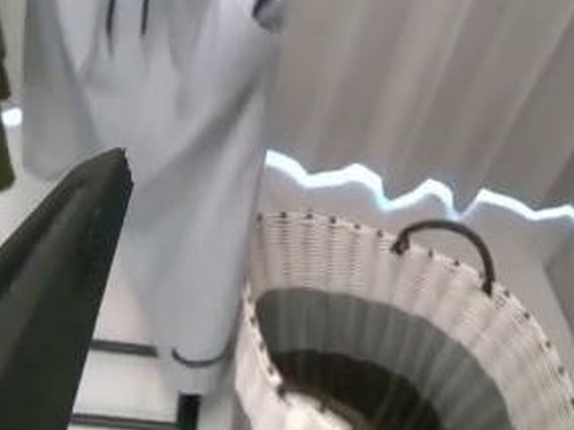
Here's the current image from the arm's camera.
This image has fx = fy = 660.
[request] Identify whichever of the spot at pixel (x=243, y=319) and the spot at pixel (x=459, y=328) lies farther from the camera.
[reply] the spot at pixel (x=459, y=328)
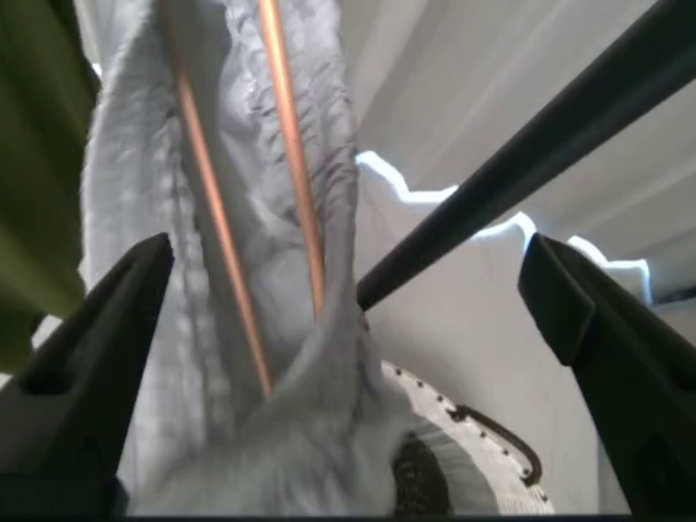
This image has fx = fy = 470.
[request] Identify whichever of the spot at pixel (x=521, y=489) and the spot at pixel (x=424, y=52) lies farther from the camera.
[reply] the spot at pixel (x=424, y=52)
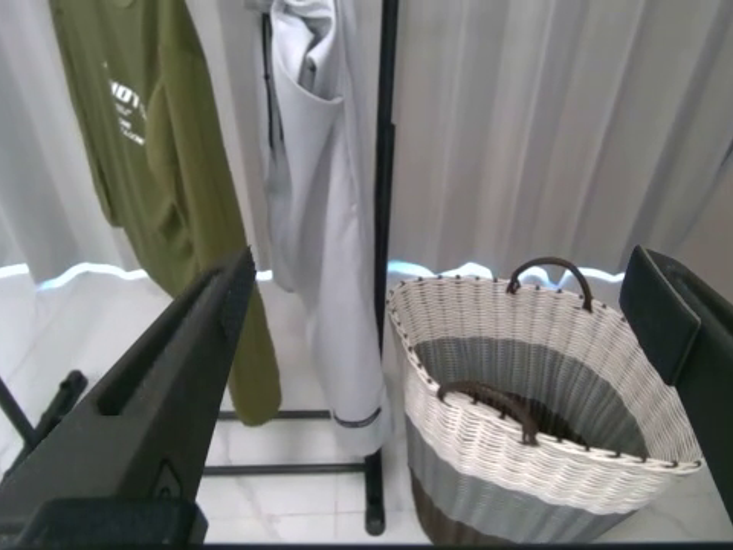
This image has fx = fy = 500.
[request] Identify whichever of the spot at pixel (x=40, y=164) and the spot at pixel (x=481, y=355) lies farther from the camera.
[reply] the spot at pixel (x=40, y=164)
